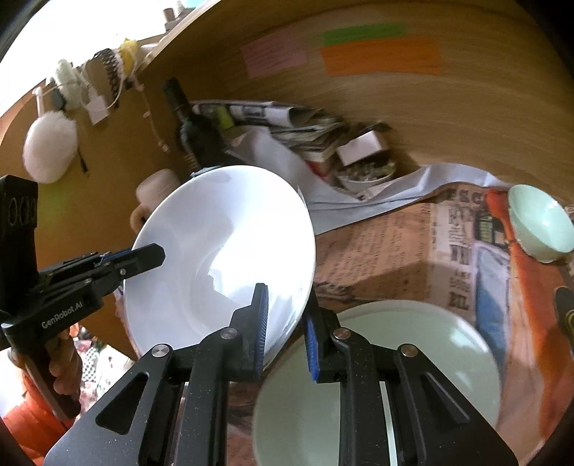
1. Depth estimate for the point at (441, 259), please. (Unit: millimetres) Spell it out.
two hundred sixteen millimetres
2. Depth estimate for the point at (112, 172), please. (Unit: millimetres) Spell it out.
three hundred two millimetres
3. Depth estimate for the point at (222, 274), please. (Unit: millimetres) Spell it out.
one hundred sixty-five millimetres
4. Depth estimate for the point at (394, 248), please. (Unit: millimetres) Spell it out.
two hundred fifty-five millimetres
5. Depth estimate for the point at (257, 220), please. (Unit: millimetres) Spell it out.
one hundred sixty-three millimetres
